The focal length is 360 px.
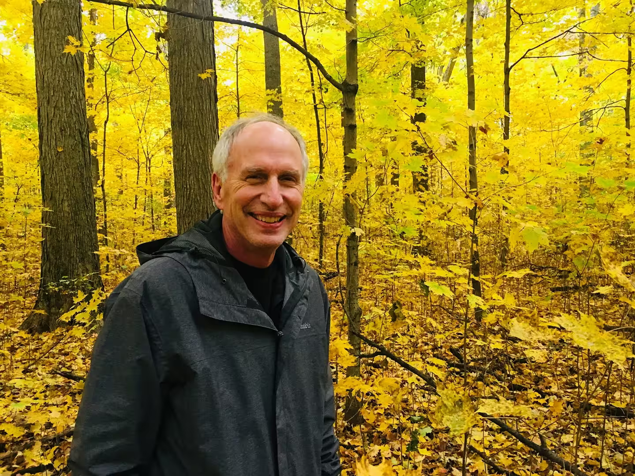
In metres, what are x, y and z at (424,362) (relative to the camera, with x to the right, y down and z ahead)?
(1.32, 1.54, 4.48)

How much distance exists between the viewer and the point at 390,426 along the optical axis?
3.59m

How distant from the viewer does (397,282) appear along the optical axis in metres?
5.14

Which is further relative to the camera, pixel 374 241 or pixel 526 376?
pixel 374 241

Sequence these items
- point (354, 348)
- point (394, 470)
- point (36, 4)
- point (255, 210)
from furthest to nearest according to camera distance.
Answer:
1. point (36, 4)
2. point (354, 348)
3. point (394, 470)
4. point (255, 210)

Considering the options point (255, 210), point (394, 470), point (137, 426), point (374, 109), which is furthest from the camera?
point (374, 109)

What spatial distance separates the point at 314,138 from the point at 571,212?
24.7 feet

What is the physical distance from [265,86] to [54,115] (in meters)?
5.53

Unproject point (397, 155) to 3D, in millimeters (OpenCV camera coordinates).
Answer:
(779, -800, 3512)

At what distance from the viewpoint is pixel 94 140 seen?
1050cm

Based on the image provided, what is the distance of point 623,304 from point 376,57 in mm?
5467

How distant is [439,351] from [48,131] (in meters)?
6.42

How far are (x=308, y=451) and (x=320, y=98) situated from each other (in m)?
9.17

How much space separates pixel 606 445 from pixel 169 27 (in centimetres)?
566

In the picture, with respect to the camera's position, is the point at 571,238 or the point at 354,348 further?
the point at 571,238

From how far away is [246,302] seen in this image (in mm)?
1352

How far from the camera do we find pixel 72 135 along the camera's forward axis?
5418mm

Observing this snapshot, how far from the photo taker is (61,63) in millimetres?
5273

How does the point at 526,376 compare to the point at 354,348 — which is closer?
the point at 354,348

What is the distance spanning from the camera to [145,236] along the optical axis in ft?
33.5

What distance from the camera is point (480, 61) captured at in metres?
9.34

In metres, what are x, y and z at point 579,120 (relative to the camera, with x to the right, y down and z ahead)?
(5.25, -2.34, 7.26)

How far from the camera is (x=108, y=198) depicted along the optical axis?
1352 cm
